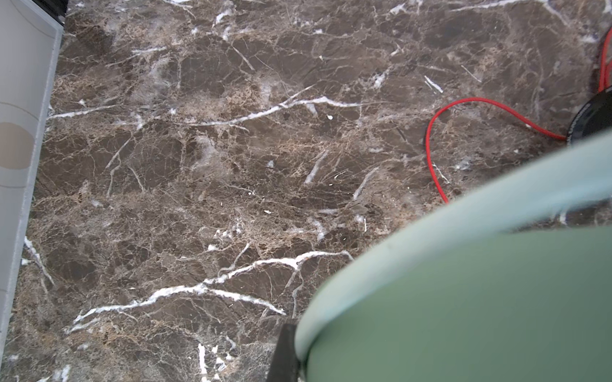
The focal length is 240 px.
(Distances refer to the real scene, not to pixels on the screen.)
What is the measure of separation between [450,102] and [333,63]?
0.447 ft

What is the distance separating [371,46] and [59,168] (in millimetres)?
398

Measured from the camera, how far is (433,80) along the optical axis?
0.276 meters

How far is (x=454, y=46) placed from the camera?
282mm

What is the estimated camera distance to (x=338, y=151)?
0.878 ft

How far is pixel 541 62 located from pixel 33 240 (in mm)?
601

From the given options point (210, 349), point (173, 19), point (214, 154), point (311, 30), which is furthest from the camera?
point (173, 19)

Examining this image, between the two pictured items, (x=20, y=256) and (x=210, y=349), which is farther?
(x=20, y=256)

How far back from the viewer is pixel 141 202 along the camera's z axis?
0.898ft

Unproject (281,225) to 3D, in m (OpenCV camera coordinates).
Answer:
(-0.026, 0.034, 0.256)

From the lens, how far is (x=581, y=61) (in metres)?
0.267

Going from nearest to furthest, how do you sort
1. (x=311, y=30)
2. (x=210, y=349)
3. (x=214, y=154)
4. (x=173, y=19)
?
(x=210, y=349) < (x=214, y=154) < (x=311, y=30) < (x=173, y=19)

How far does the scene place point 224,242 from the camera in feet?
0.842

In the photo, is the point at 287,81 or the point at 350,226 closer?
the point at 350,226

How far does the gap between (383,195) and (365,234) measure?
0.137 feet

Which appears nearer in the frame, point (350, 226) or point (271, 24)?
point (350, 226)

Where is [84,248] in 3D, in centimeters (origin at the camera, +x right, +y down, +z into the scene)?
(-25.0, 6.1, 26.8)

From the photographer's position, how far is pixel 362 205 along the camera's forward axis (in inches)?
9.96

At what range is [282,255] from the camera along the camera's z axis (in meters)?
0.249

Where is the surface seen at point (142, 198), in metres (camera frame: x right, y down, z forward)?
(-0.187, 0.009, 0.275)

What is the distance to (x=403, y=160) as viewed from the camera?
259mm

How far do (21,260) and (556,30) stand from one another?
650mm

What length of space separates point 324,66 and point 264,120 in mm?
93
